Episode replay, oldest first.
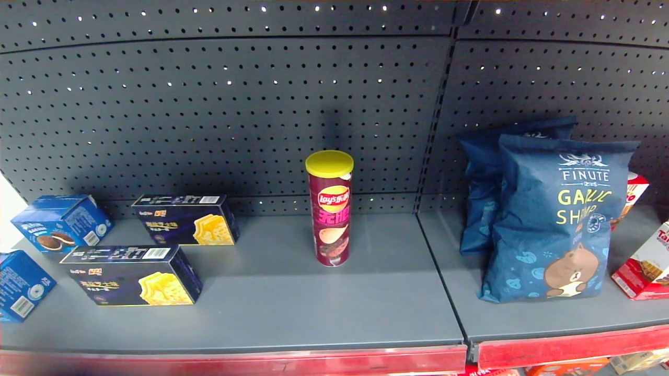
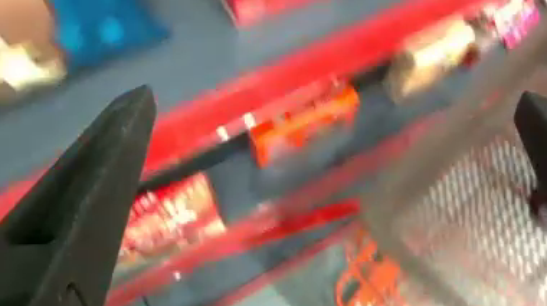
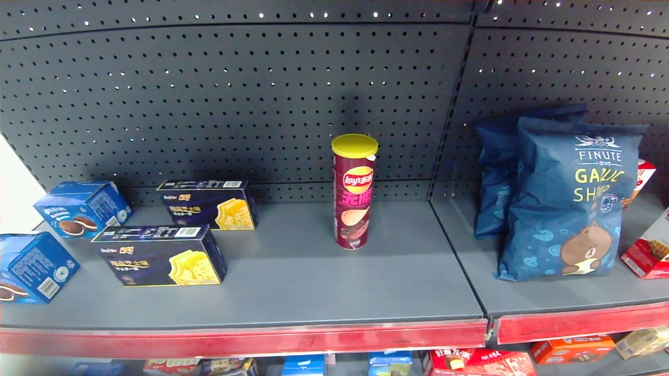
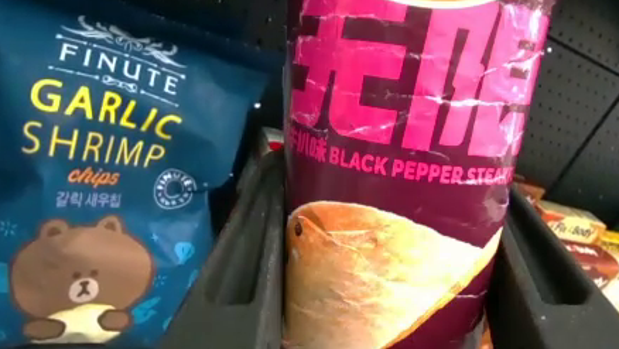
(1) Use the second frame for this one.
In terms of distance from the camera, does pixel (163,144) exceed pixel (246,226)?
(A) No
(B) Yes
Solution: A
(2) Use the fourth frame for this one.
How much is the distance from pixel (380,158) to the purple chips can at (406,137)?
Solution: 0.006 m
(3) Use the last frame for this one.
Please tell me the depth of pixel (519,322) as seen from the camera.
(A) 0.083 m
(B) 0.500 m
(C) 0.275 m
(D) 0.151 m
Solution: A
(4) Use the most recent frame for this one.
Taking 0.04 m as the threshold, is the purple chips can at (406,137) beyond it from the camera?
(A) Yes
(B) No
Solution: A
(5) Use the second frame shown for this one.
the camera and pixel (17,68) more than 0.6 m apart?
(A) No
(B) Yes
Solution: A
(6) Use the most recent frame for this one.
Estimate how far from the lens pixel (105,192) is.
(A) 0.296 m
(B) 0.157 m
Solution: A
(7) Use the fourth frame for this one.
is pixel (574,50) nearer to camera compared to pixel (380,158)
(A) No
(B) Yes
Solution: A
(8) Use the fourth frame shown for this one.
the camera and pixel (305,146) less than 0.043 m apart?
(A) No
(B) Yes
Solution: A
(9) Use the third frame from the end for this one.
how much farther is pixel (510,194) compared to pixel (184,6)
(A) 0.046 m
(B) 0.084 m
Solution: B
